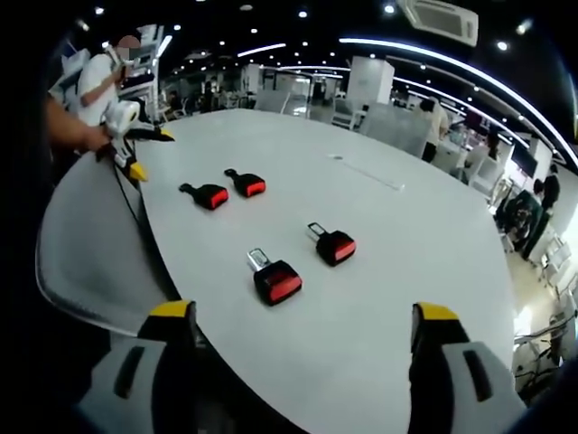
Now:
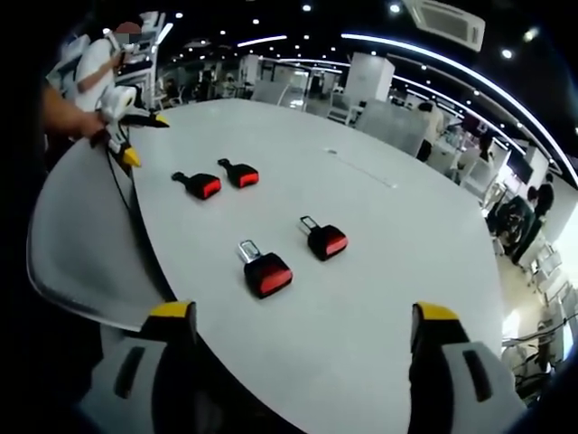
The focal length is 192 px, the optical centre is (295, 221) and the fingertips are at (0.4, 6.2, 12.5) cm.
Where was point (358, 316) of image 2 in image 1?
[367, 320]
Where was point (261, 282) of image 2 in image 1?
[271, 290]
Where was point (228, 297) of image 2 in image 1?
[238, 306]
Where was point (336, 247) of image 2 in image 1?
[345, 252]
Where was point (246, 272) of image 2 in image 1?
[255, 280]
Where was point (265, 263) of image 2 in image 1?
[275, 271]
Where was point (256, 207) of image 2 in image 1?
[264, 215]
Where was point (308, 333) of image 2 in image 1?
[318, 337]
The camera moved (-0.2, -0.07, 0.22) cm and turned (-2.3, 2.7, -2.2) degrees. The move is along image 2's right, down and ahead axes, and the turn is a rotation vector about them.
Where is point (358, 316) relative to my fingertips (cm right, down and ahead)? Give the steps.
Same point in image 1: (367, 320)
Lens distortion: too large to triangulate
Estimated depth ~ 21.6 cm
Right of the camera ~ 8.0 cm
Down from the camera ~ 12.3 cm
Offset = (right, down, depth) - fingertips = (8.0, 12.3, 21.6) - (0.4, 6.2, 12.5) = (7.6, 6.1, 9.1) cm
Between the fingers? no
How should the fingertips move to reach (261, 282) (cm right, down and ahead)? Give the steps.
Same point in image 1: (271, 290)
Lens distortion: small
With the camera's turn undone = (271, 290) rotated by (2.3, -2.7, 2.2) degrees = (260, 281)
Shift in x = 260 - 261 = -1 px, too small to triangulate
Estimated depth ~ 21.1 cm
Right of the camera ~ -3.9 cm
Down from the camera ~ 7.1 cm
Offset = (right, down, depth) - fingertips = (-3.9, 7.1, 21.1) - (0.4, 6.2, 12.5) = (-4.3, 0.9, 8.6) cm
Between the fingers? no
